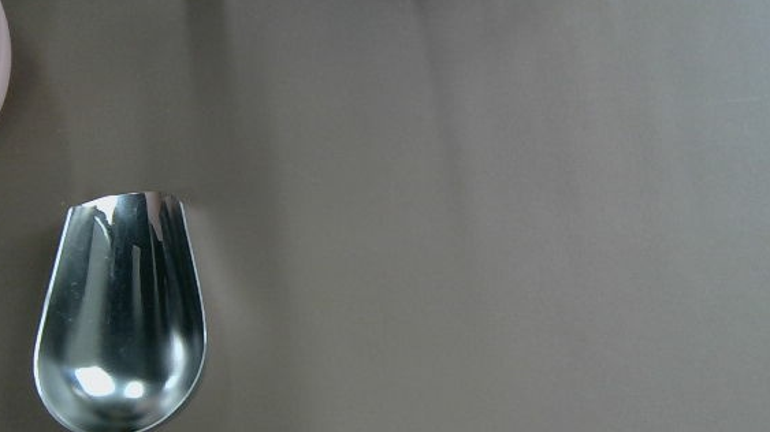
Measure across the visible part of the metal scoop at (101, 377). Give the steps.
Physical size ~ 9.2 cm
Edge pixels: (31, 362), (189, 396)
Apparent size = sqrt((189 - 31)**2 + (396 - 362)**2) = 162 px
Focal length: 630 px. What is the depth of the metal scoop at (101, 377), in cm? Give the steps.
Depth = focal length * physical size / apparent size = 630 * 9.2 / 162 = 35.8 cm
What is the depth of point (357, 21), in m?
0.416
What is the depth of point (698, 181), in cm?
40.8
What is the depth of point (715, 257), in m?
0.404
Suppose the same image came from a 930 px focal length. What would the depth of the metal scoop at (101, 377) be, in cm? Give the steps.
Depth = focal length * physical size / apparent size = 930 * 9.2 / 162 = 52.8 cm
